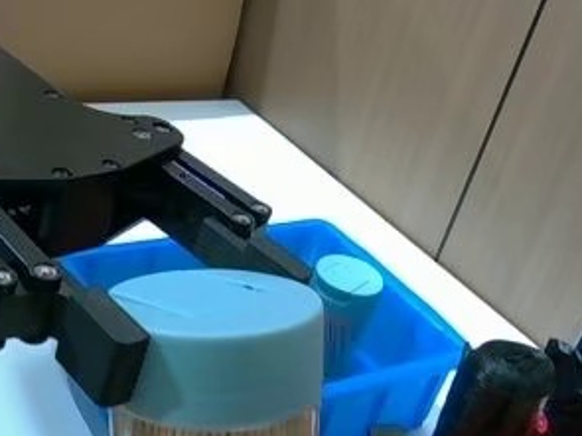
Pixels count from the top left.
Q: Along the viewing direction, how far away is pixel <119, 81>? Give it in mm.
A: about 914 millimetres
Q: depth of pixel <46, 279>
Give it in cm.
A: about 15.5 centimetres
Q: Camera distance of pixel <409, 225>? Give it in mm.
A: about 802 millimetres
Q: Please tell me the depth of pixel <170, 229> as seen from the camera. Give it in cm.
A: about 22.2 centimetres
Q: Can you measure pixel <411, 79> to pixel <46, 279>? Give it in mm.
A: about 661 millimetres
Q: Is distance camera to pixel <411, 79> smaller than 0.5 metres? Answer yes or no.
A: no
